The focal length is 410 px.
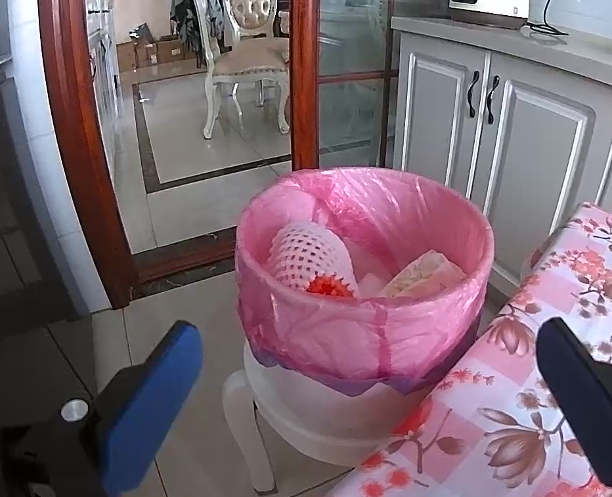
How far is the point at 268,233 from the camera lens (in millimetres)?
415

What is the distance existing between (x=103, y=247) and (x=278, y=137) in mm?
1544

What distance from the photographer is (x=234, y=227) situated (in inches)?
64.61

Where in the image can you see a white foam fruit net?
(306, 262)

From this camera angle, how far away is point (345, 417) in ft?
1.212

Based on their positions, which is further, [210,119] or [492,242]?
[210,119]

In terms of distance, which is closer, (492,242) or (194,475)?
(492,242)

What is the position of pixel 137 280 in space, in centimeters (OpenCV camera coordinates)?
(-59.9, 12.1, 134.8)

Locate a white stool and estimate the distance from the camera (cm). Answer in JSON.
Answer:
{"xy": [266, 410], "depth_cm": 46.7}

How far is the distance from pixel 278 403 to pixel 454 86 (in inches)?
36.77

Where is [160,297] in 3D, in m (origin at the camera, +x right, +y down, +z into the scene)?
(-0.492, 0.168, 1.300)

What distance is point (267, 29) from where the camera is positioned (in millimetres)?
3154

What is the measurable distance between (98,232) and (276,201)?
0.923 metres

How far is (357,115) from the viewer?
144.5 centimetres

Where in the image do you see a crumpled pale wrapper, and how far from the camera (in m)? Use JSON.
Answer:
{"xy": [424, 275], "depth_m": 0.398}

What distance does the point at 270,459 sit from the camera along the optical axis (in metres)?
0.838

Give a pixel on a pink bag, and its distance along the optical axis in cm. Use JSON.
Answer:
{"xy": [365, 324], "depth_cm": 28.2}

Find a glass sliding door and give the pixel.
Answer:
(358, 9)

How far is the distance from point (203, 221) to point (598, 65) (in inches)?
59.51

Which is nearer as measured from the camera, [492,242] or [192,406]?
[492,242]

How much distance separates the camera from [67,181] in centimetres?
97.9

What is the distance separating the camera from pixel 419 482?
0.777 feet
